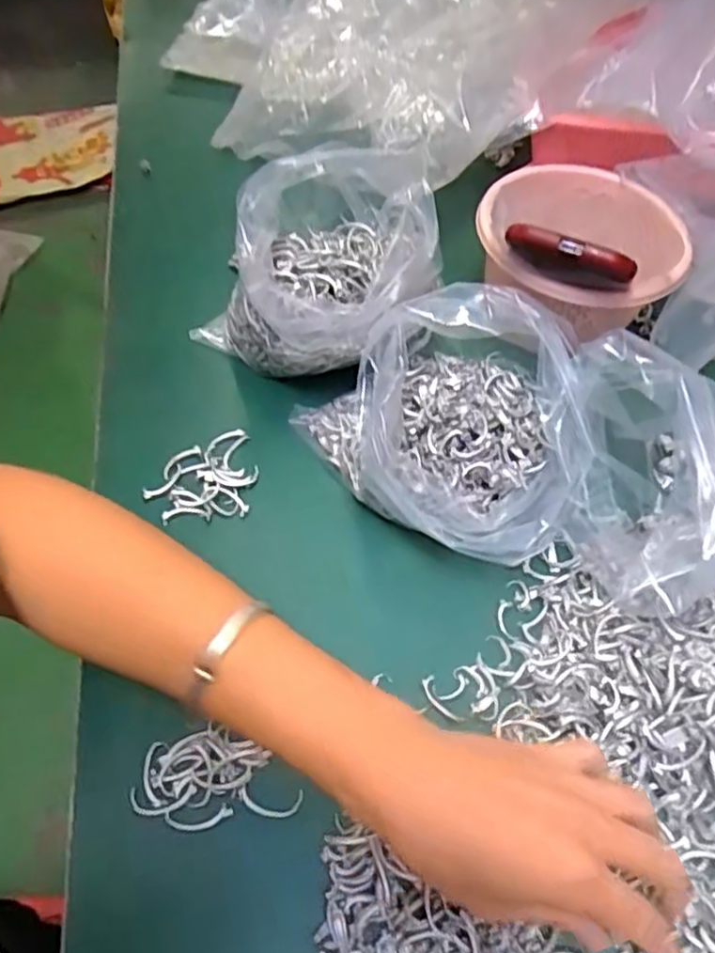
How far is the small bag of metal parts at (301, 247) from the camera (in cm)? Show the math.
Endpoints: (192, 337), (421, 162)
Real span ≈ 20.4 cm
Apparent span = √((421 − 192)² + (337 − 162)²) = 288 px
Focal length ≈ 700 px
Depth = focal length × real span ÷ apparent span = 700 × 20.4 ÷ 288 = 49.6 cm
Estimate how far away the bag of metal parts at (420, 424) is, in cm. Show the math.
Endpoints: (368, 342), (561, 524)
Real span ≈ 16.3 cm
Apparent span = √((561 − 368)² + (524 − 342)²) = 265 px
Depth = focal length × real span ÷ apparent span = 700 × 16.3 ÷ 265 = 43.1 cm
